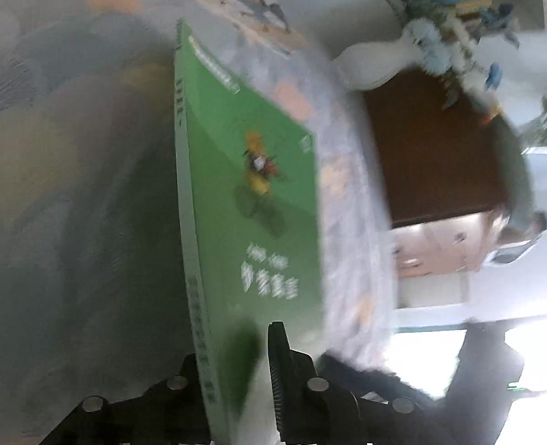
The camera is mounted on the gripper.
I'd like the distance from the camera to point <356, 55>. (in cm)

42.2 centimeters

Estimate the distance between the camera and point <143, 336>. (in cm)

10.0 centimeters

Distance of point <272, 89> from the lens in cm?

22.5 centimeters

What's the range from the camera to point <222, 399> in cm?

6.4 centimeters

Tell me how far into the scene point <393, 316> sits, measured from the camera. (in cm)

40.7 centimeters

